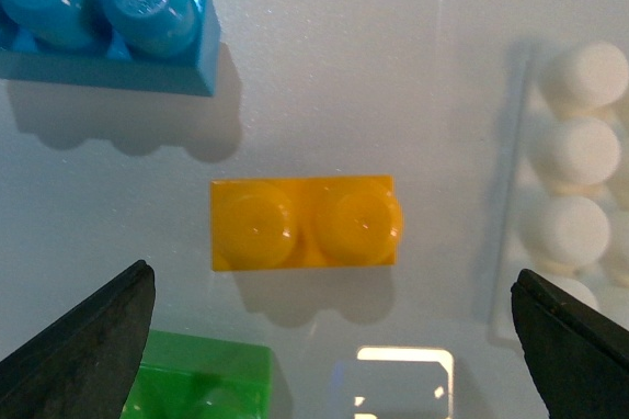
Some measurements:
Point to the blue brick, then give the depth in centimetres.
(78, 17), 14 cm
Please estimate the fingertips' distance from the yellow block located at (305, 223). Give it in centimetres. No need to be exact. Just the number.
4
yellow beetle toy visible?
No.
